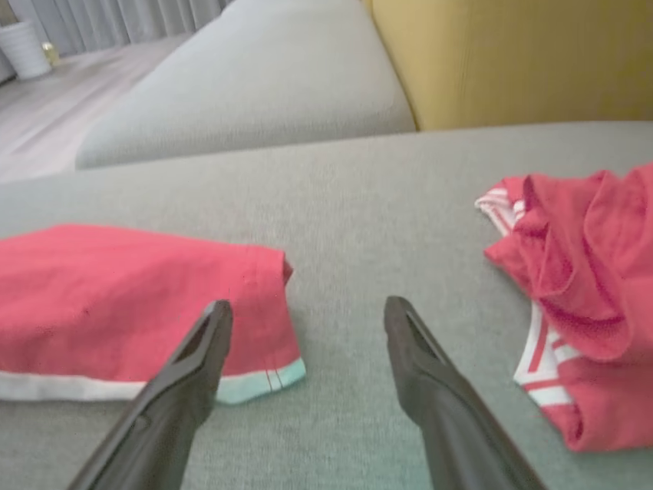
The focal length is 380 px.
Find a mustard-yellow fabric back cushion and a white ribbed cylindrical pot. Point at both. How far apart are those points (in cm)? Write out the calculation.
Mustard-yellow fabric back cushion: pixel (541, 42), depth ≈ 40.4 cm
White ribbed cylindrical pot: pixel (19, 49), depth ≈ 272.0 cm
Gap across the image ≈ 277.9 cm
Depth gap = 272.0 − 40.4 = 231.6 cm
Distance = √(gap across the image² + depth gap²) = √(277.9² + 231.6²) = 361.8 cm
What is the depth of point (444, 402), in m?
0.074
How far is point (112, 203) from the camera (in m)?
0.343
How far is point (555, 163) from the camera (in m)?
0.299
